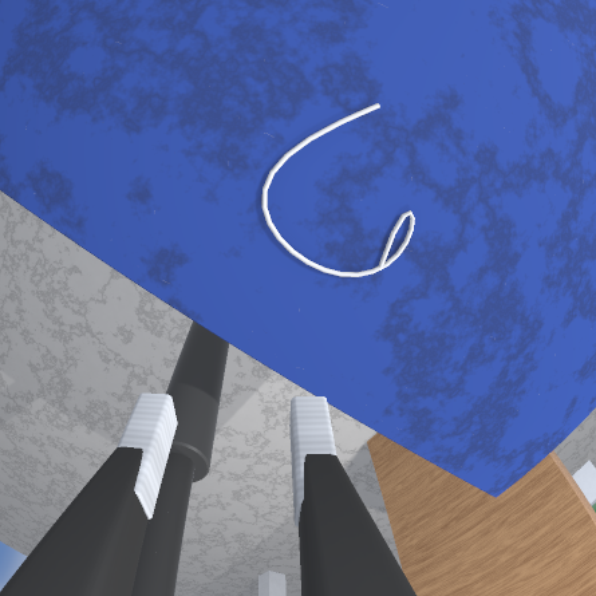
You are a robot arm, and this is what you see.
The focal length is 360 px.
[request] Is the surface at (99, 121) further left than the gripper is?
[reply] Yes.
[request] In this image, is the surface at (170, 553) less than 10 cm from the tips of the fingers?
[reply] No.
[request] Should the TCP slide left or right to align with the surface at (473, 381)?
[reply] Right.
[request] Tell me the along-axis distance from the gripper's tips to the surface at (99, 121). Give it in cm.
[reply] 25.6 cm.
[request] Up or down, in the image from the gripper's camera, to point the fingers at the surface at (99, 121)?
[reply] Up.
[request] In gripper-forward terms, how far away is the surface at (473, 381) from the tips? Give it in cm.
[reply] 25.6 cm.
